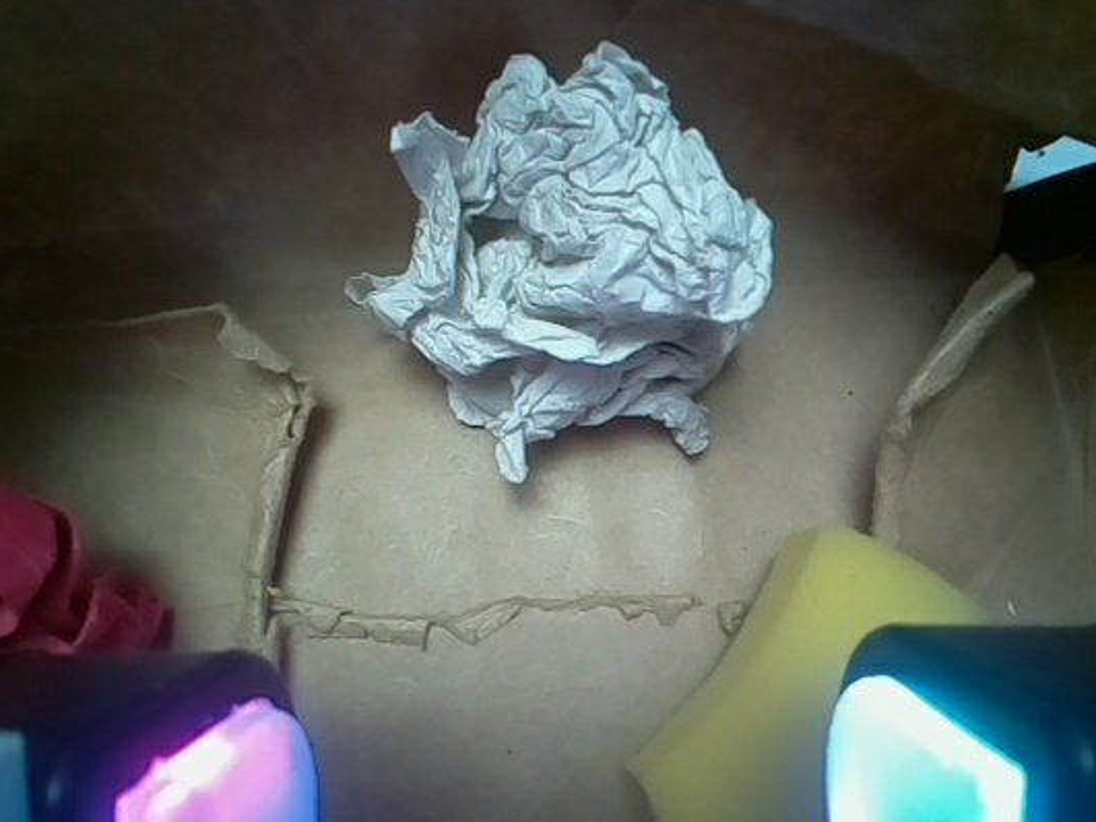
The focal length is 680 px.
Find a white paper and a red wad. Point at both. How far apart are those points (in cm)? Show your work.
White paper: pixel (578, 232), depth ≈ 9.2 cm
Red wad: pixel (7, 575), depth ≈ 8.4 cm
Offset across the image ≈ 8.7 cm
Depth offset = 9.2 - 8.4 = 0.8 cm
Total distance = √(offset across the image² + depth offset²) = √(8.7² + 0.8²) = 8.7 cm
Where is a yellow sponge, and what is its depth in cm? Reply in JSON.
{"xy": [770, 746], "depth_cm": 8.9}
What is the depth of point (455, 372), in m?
0.113
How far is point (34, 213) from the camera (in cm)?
12.0
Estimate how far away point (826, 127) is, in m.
0.129
